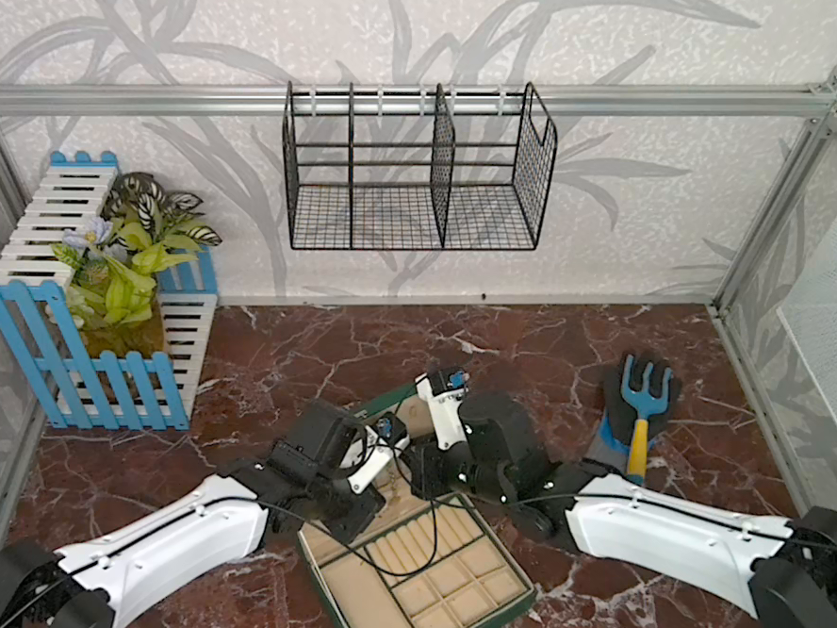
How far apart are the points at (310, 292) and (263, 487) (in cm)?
68.3
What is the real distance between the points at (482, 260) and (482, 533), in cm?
51.3
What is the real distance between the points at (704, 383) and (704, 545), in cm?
68.2
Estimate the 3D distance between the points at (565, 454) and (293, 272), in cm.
55.5
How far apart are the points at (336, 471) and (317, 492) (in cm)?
4.3
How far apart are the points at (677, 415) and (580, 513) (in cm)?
54.1
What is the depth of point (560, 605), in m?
0.889
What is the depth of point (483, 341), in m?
1.177
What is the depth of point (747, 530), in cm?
51.0
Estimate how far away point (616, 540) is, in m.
0.594
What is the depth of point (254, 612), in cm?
88.4
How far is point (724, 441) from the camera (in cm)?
105.5
